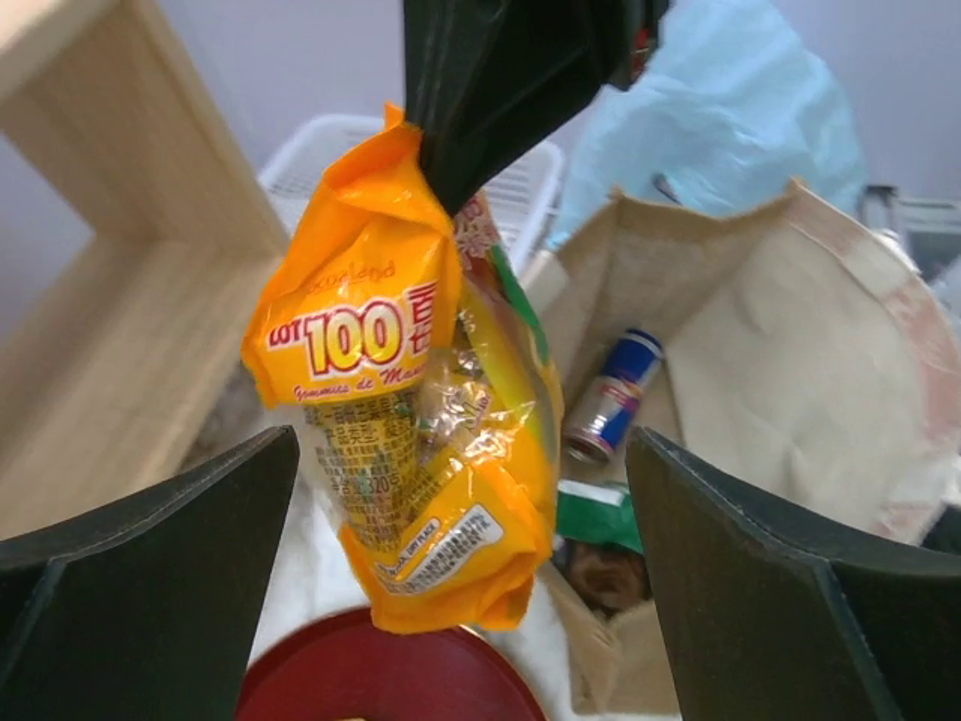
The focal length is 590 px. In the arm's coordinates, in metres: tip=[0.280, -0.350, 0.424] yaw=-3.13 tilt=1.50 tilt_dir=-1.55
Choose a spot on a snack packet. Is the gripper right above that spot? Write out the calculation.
Snack packet: at (398, 344)
Where the gripper would land: (481, 502)
Gap right in the image ≈ -0.016 m
Gap up in the image ≈ 0.024 m
Image right, in the arm's axes = (cos(yaw), sin(yaw)) = (cos(-3.13), sin(-3.13)) = (-1.000, -0.012)
Image up, in the arm's axes = (-sin(yaw), cos(yaw)) = (0.012, -1.000)
Move = gap right × image right + gap up × image up = -0.016 × (-1.000, -0.012) + 0.024 × (0.012, -1.000) = (0.016, -0.024) m
Target = tip + move = (0.280, -0.350) + (0.016, -0.024) = (0.296, -0.374) m
Distance to move = √(0.016² + (-0.024)²) = 0.029 m
Lined up (within 0.02 m)? 0.029 ≥ 0.02, so no
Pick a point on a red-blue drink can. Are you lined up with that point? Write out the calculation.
Red-blue drink can: at (598, 424)
Where the gripper would land: (481, 502)
Gap right in the image ≈ 0.061 m
Gap up in the image ≈ 0.198 m
Image right, in the arm's axes = (cos(yaw), sin(yaw)) = (cos(-3.13), sin(-3.13)) = (-1.000, -0.012)
Image up, in the arm's axes = (-sin(yaw), cos(yaw)) = (0.012, -1.000)
Move = gap right × image right + gap up × image up = 0.061 × (-1.000, -0.012) + 0.198 × (0.012, -1.000) = (-0.059, -0.199) m
Target = tip + move = (0.280, -0.350) + (-0.059, -0.199) = (0.221, -0.549) m
Distance to move = √((-0.059)² + (-0.199)²) = 0.208 m
Lined up (within 0.02 m)? 0.208 ≥ 0.02, so no
